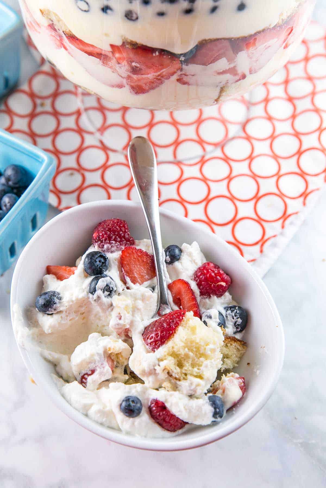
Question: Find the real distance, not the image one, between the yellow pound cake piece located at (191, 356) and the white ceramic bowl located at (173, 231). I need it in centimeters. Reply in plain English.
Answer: Straight-line distance, the yellow pound cake piece located at (191, 356) to the white ceramic bowl located at (173, 231): 8.8 cm.

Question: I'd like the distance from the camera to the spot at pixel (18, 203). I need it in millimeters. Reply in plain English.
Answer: The spot at pixel (18, 203) has a depth from the camera of 438 mm.

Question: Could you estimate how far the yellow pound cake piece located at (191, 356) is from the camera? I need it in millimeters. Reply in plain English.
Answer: In camera coordinates, the yellow pound cake piece located at (191, 356) has a depth of 377 mm.

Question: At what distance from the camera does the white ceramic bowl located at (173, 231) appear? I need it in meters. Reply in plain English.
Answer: The depth of the white ceramic bowl located at (173, 231) is 0.436 m.

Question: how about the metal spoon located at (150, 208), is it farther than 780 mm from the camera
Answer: no

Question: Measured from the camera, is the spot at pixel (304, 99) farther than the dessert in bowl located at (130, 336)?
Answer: yes

